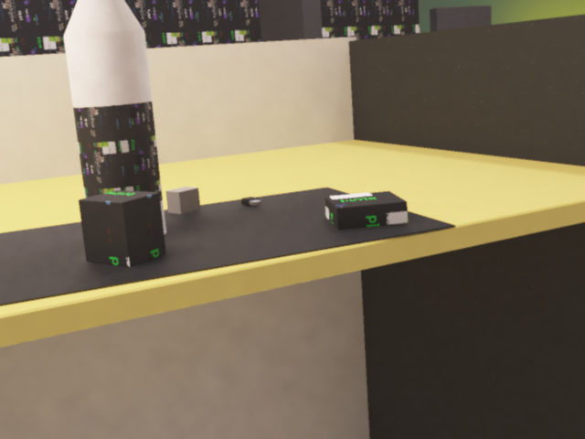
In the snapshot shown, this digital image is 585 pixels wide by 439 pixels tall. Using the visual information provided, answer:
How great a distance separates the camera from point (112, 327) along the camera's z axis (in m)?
1.55

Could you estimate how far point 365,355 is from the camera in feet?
6.10

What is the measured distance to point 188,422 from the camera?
1.67 meters

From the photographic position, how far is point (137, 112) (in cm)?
80.9

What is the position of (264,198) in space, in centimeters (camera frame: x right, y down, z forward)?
(-4.0, -2.9, 104.4)

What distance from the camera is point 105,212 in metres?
0.73

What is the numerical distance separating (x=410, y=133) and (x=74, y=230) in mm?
826

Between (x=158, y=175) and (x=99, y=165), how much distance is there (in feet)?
0.23

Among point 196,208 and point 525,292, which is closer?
point 196,208

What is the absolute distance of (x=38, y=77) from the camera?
141.0 centimetres

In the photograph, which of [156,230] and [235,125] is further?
[235,125]

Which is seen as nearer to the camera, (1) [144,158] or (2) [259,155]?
(1) [144,158]

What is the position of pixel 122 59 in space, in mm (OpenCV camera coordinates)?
(-184, -172, 789)

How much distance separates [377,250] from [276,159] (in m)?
0.74

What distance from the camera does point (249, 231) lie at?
84.4 centimetres

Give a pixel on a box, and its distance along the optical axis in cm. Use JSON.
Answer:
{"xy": [122, 227], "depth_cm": 71.8}

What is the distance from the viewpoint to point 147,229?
743 millimetres

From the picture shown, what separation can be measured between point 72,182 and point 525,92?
0.82 m
